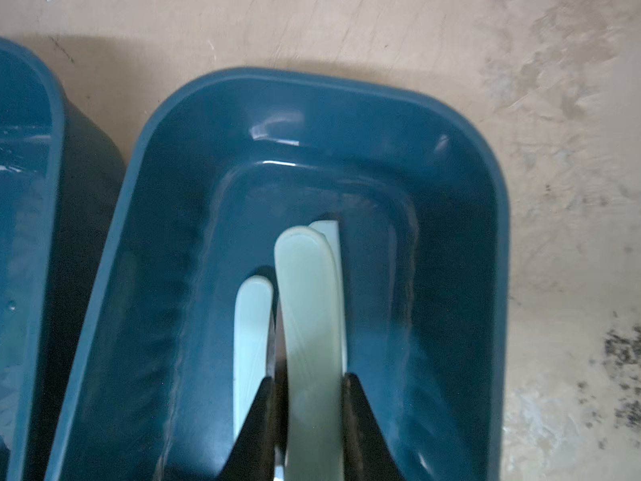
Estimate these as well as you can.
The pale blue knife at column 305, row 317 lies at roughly ninety-three millimetres from the camera.
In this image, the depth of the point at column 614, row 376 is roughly one hundred seventy-eight millimetres.
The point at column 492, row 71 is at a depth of two hundred seven millimetres.
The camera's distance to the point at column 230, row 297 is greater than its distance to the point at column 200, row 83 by forty-five millimetres.
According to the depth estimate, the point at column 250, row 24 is two hundred two millimetres from the camera.
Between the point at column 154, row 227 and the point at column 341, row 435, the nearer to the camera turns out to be the point at column 341, row 435.
